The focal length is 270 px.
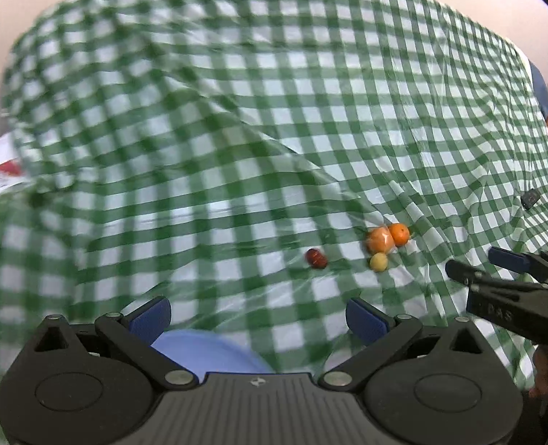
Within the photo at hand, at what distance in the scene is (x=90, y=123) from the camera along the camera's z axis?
1.214ft

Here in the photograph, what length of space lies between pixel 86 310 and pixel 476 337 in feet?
1.283

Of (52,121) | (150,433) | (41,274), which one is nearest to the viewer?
(150,433)

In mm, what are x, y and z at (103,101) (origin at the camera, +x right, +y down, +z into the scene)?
(-286, -211, 357)

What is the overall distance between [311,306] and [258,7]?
1.679ft

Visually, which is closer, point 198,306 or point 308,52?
point 198,306

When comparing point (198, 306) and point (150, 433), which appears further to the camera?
point (198, 306)

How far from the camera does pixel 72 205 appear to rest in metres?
0.357

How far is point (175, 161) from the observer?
420 millimetres

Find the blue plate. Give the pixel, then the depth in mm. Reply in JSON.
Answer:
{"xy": [210, 354], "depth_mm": 252}

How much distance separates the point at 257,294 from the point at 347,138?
1.095 ft

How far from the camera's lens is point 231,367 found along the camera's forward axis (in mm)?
246

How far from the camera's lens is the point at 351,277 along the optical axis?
0.346m

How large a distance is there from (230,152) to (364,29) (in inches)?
15.88

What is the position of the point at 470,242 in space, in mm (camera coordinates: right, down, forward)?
(344, 31, 378)

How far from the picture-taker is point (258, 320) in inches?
11.78

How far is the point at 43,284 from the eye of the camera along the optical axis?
0.242 metres

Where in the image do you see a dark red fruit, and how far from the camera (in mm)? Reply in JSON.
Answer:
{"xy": [315, 257], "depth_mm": 356}

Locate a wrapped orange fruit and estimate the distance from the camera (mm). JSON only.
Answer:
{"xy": [378, 240], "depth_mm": 365}

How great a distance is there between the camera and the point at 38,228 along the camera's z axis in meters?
0.267

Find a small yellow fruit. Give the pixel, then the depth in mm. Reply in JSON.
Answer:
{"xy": [378, 261], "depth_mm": 349}
